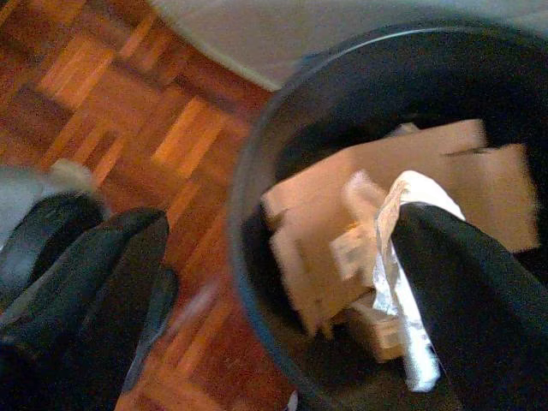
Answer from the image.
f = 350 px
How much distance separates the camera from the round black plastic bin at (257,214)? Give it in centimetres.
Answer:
26.7
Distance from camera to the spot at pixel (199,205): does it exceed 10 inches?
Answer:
Yep
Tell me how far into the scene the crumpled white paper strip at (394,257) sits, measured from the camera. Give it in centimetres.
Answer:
10.8
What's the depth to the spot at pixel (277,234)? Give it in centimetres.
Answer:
28.3
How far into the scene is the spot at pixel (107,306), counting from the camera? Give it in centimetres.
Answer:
6.5
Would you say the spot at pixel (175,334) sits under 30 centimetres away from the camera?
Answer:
Nope
